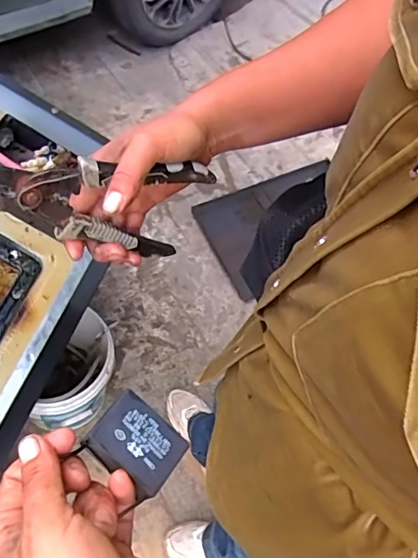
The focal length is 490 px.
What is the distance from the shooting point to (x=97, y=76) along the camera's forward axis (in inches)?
76.52

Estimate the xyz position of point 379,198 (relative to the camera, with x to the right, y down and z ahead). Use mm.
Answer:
(75, -37, 237)

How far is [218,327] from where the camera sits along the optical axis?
1.392 metres

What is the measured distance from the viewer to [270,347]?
1.173 feet

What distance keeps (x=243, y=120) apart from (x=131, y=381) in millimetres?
1034

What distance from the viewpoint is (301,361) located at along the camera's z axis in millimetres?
276

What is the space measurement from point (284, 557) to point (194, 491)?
83.5 centimetres

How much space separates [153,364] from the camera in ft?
4.324

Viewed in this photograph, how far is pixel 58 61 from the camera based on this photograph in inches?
78.75

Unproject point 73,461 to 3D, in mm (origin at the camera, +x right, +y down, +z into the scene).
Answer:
(-73, 96, 252)

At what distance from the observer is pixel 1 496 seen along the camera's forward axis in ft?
0.783

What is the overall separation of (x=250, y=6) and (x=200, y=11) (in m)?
0.259

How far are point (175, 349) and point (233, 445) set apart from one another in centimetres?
89.9

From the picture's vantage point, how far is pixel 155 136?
0.318 m

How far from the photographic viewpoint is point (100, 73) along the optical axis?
195.4cm

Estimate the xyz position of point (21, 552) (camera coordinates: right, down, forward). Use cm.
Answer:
(-8.2, 11.7, 20.1)

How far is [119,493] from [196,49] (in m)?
1.886
